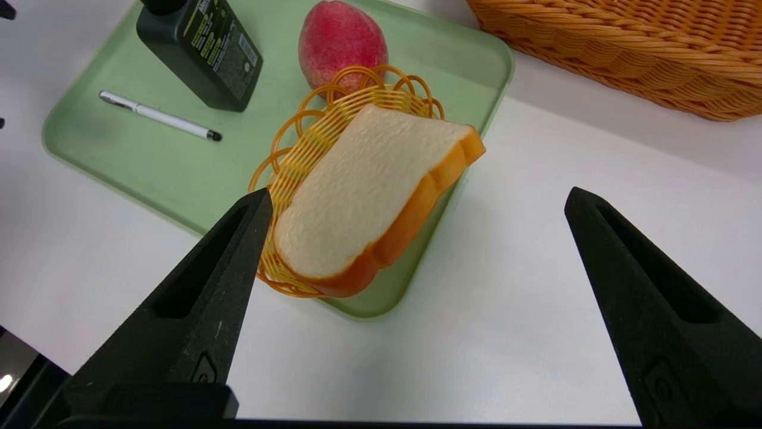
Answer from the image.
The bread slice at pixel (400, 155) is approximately 128 millimeters in width.
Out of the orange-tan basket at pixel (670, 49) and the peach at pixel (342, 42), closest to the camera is the orange-tan basket.
